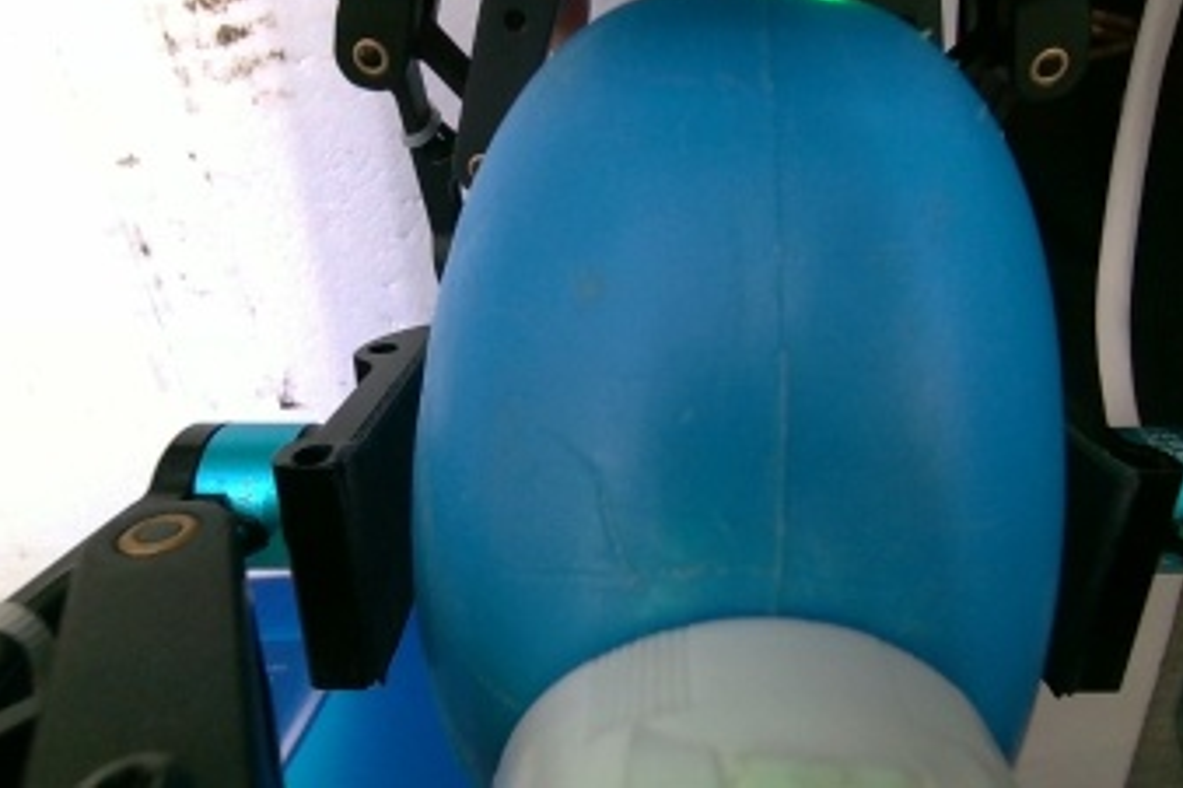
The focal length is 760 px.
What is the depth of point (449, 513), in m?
0.062
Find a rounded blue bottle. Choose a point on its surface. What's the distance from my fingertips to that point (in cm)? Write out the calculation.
Where the fingertips would meet: at (684, 418), depth ≈ 11.4 cm
Rounded blue bottle: at (740, 418), depth ≈ 5.7 cm
Forward = object depth - fingertip depth = 5.7 - 11.4 = -5.7 cm
Right of the fingertips ≈ -0.1 cm
Down from the fingertips ≈ -0.4 cm
Straight-line distance = √(forward² + right² + down²) = √((-5.7)² + (-0.1)² + (-0.4)²) = 5.7 cm
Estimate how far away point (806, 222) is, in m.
0.058
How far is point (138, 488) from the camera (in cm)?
32.0
